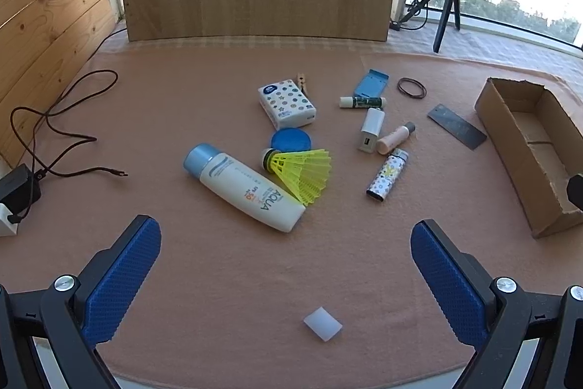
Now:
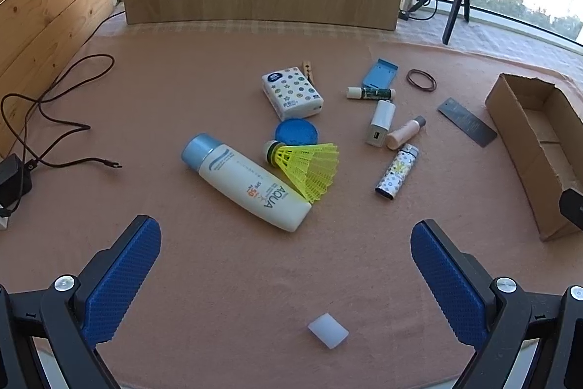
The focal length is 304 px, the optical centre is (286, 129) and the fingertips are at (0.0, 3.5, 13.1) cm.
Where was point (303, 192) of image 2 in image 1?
[297, 195]
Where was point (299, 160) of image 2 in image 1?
[293, 165]
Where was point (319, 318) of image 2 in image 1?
[314, 312]
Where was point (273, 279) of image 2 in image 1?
[272, 276]
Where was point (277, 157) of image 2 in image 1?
[272, 164]
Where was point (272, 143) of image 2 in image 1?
[268, 150]
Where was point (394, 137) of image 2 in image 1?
[384, 142]
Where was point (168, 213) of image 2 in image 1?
[172, 217]
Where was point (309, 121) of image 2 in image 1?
[303, 130]
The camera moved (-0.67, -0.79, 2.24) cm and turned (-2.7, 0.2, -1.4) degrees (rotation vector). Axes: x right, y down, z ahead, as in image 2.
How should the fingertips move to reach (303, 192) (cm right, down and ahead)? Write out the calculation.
Match in image 1: (297, 195)
Lens distortion: too large to triangulate
Estimated depth ≈ 29.5 cm
Right of the camera = (x - centre x) × depth / focal length = (303 - 286) × 29.5 / 304 = 1.6 cm
Down from the camera = (y - centre y) × depth / focal length = (192 - 129) × 29.5 / 304 = 6.1 cm
Offset = (right, down, depth) - fingertips = (1.6, 6.1, 29.5) - (0.0, 3.5, 13.1) = (1.6, 2.6, 16.4) cm
If I closed now, would that point be between the fingertips? no
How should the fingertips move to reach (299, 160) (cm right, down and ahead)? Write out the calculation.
Match in image 1: (293, 165)
Lens distortion: small
Without the rotation = (293, 165) rotated by (2.7, -0.2, 1.4) degrees = (291, 151)
Shift in y = 151 - 160 = -9 px, too small to triangulate
Estimated depth ≈ 29.6 cm
Right of the camera = (x - centre x) × depth / focal length = (299 - 286) × 29.6 / 304 = 1.3 cm
Down from the camera = (y - centre y) × depth / focal length = (160 - 129) × 29.6 / 304 = 3.0 cm
Offset = (right, down, depth) - fingertips = (1.3, 3.0, 29.6) - (0.0, 3.5, 13.1) = (1.3, -0.5, 16.5) cm
If I closed now, would that point be between the fingertips? no
